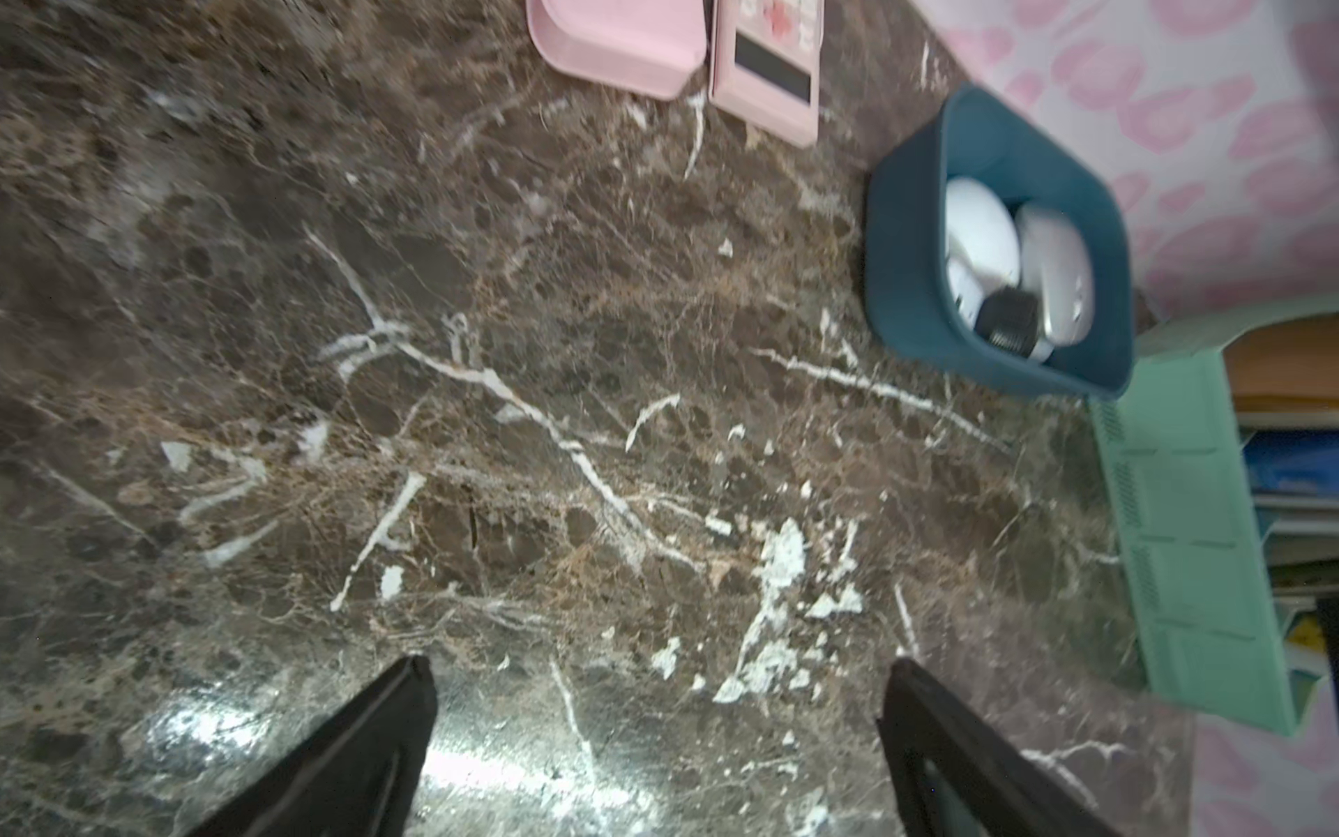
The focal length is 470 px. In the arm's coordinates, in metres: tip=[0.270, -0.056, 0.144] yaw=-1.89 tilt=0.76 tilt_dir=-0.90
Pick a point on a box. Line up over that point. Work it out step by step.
Box: at (905, 291)
Going straight down, the gripper lands at: (518, 578)
Offset right in the image ≈ 0.222 m
Offset up in the image ≈ 0.151 m
Image right, in the arm's axes = (cos(yaw), sin(yaw)) = (cos(-1.89), sin(-1.89)) = (-0.314, -0.949)
Image up, in the arm's axes = (-sin(yaw), cos(yaw)) = (0.949, -0.314)
Move = offset right × image right + offset up × image up = 0.222 × (-0.314, -0.949) + 0.151 × (0.949, -0.314) = (0.074, -0.258) m
New position = tip + move = (0.270, -0.056) + (0.074, -0.258) = (0.344, -0.314) m
Distance to move = √(0.074² + (-0.258)²) = 0.268 m
Lined up before moving (within 0.02 m)? 0.268 ≥ 0.02, so no
